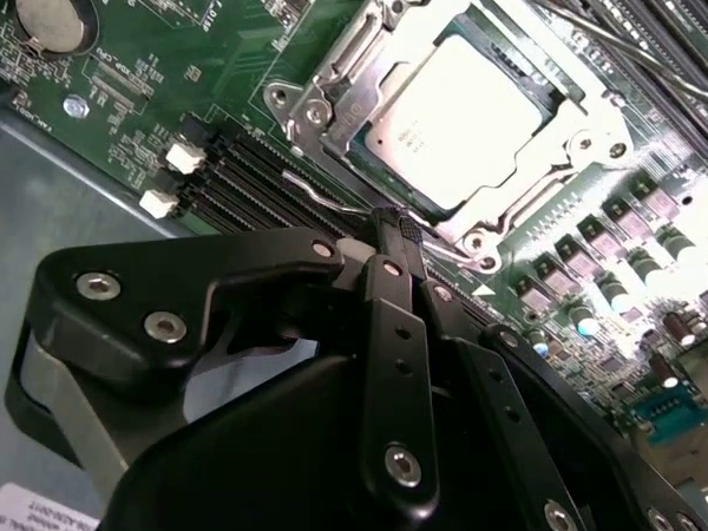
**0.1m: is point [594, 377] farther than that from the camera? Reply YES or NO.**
YES

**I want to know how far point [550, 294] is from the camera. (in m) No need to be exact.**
The camera is 0.18m from point [550, 294].

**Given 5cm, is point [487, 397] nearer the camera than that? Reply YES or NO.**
NO

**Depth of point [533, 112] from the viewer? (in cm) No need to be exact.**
14cm, roughly.

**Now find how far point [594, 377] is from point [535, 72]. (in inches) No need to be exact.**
roughly 5in

